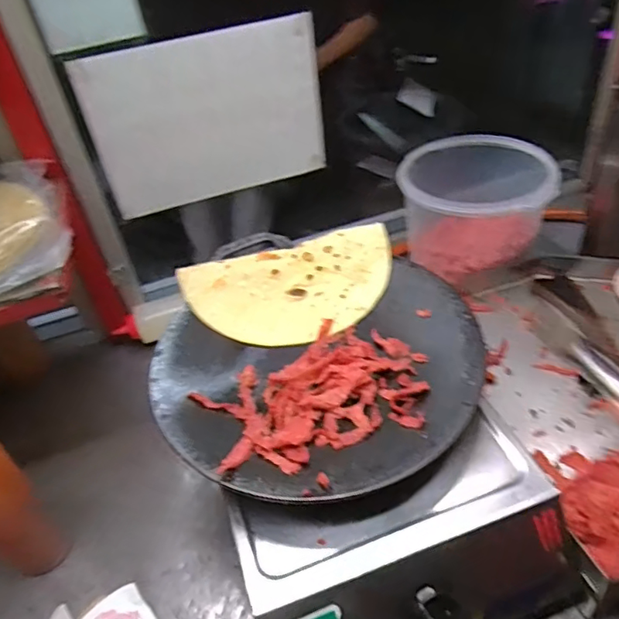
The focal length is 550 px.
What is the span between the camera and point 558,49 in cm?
106.4

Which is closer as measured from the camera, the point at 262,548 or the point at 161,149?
the point at 262,548

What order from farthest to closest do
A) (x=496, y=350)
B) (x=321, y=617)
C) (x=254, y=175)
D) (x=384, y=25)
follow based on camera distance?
(x=384, y=25)
(x=254, y=175)
(x=496, y=350)
(x=321, y=617)

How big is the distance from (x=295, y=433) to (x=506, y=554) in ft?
0.677

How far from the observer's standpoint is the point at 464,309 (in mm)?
588

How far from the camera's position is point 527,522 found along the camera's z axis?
0.471 m

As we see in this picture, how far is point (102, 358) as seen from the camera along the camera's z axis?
2.825ft

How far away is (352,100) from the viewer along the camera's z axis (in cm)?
176.1

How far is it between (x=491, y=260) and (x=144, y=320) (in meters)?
0.523

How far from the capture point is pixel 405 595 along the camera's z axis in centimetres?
45.1

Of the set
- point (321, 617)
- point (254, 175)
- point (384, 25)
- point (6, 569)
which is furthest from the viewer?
point (384, 25)

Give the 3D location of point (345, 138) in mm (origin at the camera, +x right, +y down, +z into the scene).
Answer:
(119, -566, 1833)

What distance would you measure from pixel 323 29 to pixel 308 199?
1.716ft

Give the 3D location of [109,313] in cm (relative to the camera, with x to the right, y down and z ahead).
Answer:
(-30.7, 0.7, 84.8)

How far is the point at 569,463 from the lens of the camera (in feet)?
1.909

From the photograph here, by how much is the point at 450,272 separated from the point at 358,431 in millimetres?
406

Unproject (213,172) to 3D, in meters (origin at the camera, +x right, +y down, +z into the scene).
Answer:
(-0.136, -0.195, 0.783)

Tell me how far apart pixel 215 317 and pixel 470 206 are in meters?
0.368

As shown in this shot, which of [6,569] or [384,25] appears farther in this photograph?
[384,25]

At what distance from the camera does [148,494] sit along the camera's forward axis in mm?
656

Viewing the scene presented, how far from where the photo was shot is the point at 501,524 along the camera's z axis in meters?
0.466

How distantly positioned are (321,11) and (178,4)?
0.418 meters

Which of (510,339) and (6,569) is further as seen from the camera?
(510,339)
